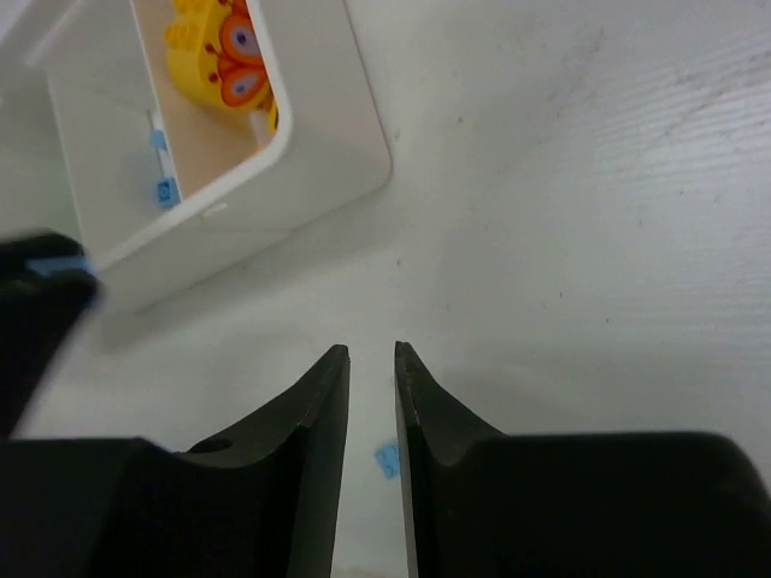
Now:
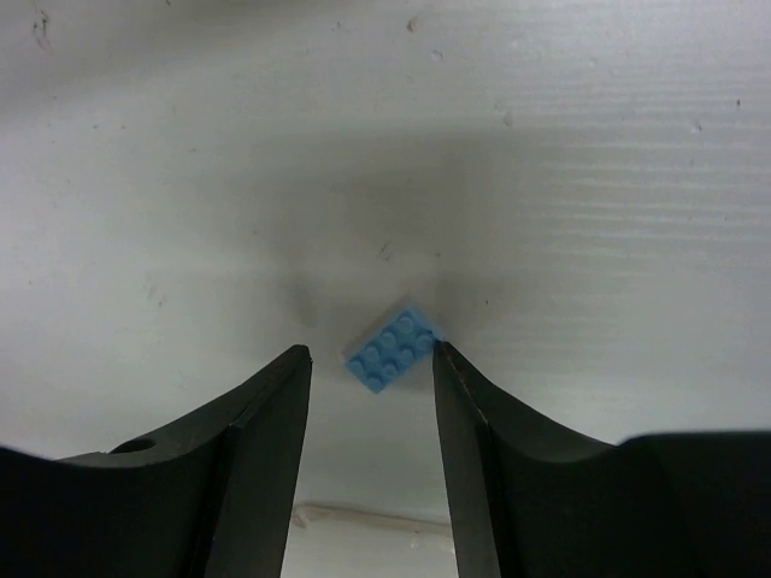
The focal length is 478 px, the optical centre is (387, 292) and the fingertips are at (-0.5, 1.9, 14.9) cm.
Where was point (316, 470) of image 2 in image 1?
[359, 540]
